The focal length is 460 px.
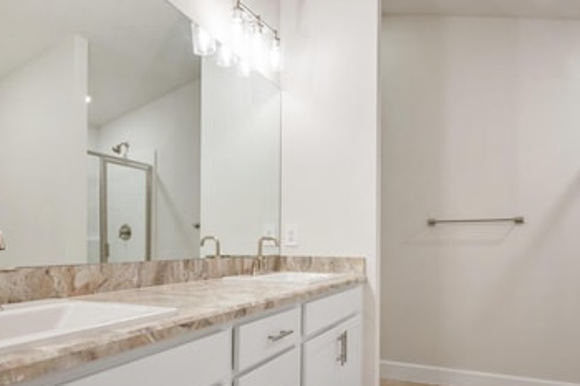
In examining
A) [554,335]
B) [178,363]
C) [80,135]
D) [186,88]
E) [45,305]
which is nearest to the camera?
[178,363]

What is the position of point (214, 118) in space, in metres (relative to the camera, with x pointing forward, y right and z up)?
(2.05, -0.34, 0.32)

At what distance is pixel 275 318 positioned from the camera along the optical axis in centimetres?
132

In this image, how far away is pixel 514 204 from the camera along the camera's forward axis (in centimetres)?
296

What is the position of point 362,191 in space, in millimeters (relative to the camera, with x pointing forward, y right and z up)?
(2356, 359, 0)

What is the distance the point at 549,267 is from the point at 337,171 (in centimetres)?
152

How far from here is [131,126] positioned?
1.56 m

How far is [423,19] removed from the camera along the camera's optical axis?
3268 mm

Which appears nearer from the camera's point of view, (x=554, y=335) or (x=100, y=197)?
(x=100, y=197)

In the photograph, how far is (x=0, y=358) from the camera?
58 cm

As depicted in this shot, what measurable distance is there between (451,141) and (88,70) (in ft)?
7.90

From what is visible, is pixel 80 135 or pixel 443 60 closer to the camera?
pixel 80 135

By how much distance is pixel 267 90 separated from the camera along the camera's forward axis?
247 centimetres

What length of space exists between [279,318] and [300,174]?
1.26 meters

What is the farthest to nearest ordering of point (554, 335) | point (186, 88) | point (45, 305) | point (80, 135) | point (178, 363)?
point (554, 335), point (186, 88), point (80, 135), point (45, 305), point (178, 363)

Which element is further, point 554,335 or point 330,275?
point 554,335

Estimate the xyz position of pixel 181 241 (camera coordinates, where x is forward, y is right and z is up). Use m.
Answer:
(1.78, -0.43, -0.19)

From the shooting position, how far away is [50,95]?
4.11 feet

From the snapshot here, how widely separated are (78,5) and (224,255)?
1.11m

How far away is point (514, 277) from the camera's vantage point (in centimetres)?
293

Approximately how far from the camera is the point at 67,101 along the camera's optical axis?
1309mm

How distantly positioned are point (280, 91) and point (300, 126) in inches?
9.2

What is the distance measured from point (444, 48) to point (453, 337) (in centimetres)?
191
